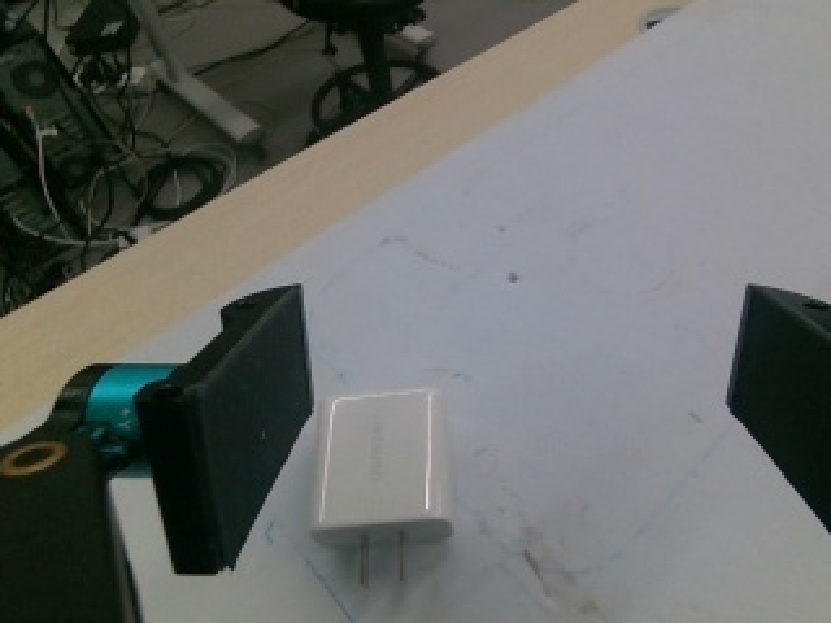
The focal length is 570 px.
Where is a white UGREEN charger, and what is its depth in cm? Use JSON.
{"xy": [383, 481], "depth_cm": 19.0}
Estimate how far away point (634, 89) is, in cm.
36.0
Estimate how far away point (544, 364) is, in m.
0.241
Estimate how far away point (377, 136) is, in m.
0.365
